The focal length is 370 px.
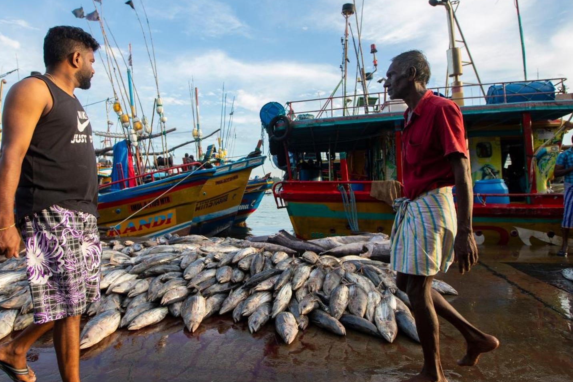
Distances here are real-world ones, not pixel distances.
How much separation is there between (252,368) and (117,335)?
4.20 feet

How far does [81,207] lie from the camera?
1918 millimetres

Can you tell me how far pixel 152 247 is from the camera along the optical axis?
5.23 meters

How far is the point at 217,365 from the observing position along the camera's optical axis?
259 centimetres

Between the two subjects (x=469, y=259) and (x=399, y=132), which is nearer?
(x=469, y=259)

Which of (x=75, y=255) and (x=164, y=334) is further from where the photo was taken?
(x=164, y=334)

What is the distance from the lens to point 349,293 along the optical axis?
3.52 meters

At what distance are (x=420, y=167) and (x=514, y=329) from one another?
1.89m

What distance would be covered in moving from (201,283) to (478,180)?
7.78 m

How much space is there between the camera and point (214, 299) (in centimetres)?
357

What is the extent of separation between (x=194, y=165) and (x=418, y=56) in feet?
31.0

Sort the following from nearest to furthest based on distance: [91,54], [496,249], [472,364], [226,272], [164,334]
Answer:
[91,54]
[472,364]
[164,334]
[226,272]
[496,249]

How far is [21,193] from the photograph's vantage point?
1791mm

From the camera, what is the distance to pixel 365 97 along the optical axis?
10125 millimetres

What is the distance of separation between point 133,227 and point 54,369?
862 centimetres

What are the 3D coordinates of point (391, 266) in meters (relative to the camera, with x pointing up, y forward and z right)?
(-0.45, 2.39, 0.63)

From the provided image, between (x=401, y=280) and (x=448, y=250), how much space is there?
384 mm

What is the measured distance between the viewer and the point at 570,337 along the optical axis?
316 cm

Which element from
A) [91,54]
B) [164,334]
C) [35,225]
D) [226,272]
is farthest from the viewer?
[226,272]

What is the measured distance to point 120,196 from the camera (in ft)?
33.1

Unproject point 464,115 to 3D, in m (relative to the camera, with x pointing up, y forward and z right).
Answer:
(1.78, 9.07, 4.11)

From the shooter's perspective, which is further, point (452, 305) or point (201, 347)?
point (452, 305)

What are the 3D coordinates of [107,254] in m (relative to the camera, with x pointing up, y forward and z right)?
(-0.85, 4.90, -2.42)
